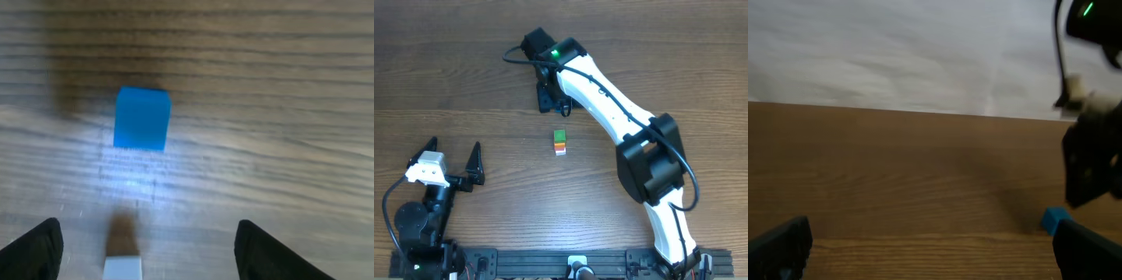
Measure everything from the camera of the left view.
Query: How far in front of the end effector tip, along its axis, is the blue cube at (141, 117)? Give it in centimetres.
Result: 5.1 cm
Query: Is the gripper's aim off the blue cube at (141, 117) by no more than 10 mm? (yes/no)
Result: no
